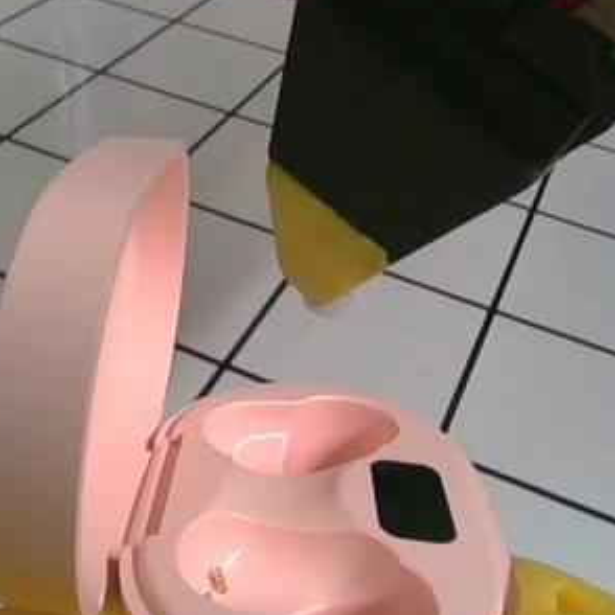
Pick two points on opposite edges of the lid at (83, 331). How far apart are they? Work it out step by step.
Real span ≈ 4.4 cm
Endpoints: (34, 609), (118, 139)
Apparent span = √((118 - 34)² + (609 - 139)²) = 477 px
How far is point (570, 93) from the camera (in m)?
0.140
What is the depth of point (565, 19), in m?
0.136
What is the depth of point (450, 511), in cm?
8.6
